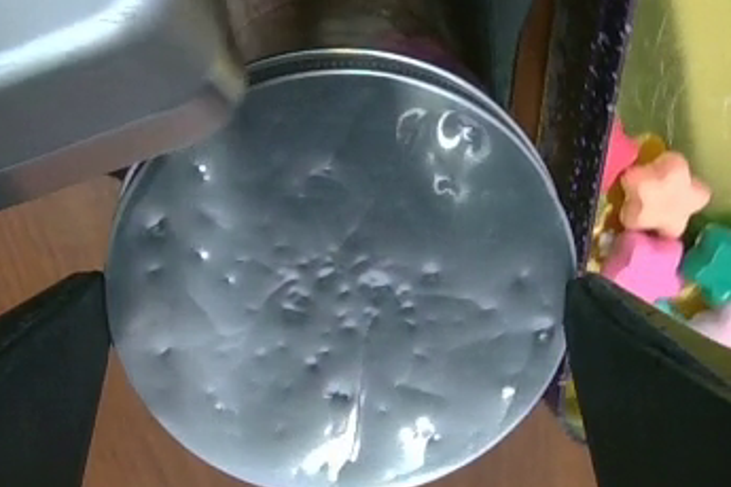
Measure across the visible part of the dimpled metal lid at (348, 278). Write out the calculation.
Real size ~ 8.3 cm
Edge pixels: (171, 431), (519, 133)
Apparent size = sqrt((519 - 171)**2 + (431 - 133)**2) = 458 px
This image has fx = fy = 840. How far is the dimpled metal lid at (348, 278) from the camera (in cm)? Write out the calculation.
Distance = focal length * real size / apparent size = 840 * 8.3 / 458 = 15.2 cm
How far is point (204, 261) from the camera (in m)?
0.14
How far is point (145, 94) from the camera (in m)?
0.07
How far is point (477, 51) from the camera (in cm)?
19.7
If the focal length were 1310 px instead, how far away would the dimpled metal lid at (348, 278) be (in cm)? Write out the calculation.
Distance = focal length * real size / apparent size = 1310 * 8.3 / 458 = 23.7 cm
